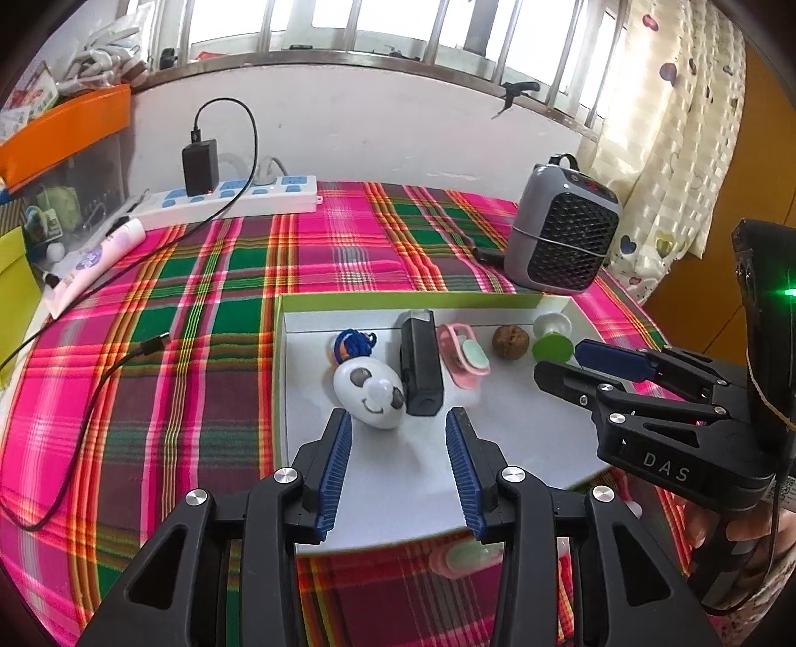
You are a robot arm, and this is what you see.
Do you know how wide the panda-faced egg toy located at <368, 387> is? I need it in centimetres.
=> 4.2 centimetres
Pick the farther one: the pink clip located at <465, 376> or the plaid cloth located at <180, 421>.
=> the pink clip
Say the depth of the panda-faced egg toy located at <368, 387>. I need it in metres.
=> 0.156 metres
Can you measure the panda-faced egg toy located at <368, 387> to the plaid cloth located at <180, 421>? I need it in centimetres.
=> 11.6 centimetres
